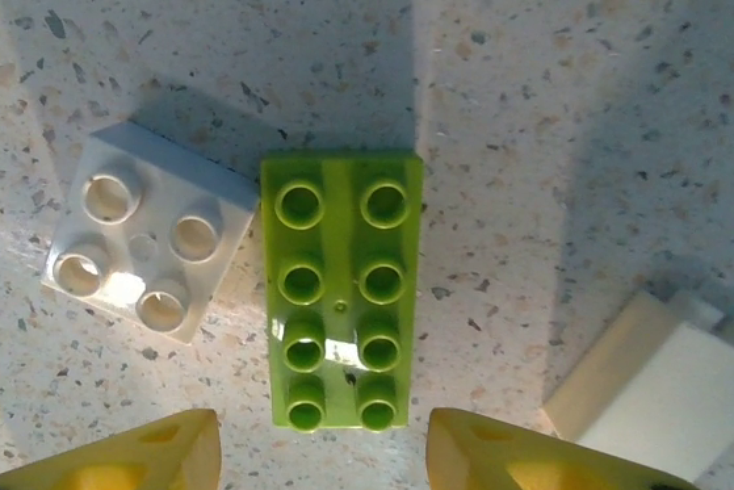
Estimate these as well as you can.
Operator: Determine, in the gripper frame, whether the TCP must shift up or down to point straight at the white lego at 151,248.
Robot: Up.
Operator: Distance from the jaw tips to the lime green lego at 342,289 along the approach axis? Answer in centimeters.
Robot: Around 2.3 centimeters.
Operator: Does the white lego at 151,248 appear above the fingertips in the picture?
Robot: Yes.
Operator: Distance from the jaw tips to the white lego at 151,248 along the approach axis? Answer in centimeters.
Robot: Around 1.5 centimeters.
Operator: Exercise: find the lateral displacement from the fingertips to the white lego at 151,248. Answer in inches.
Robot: 1.2 inches to the left.
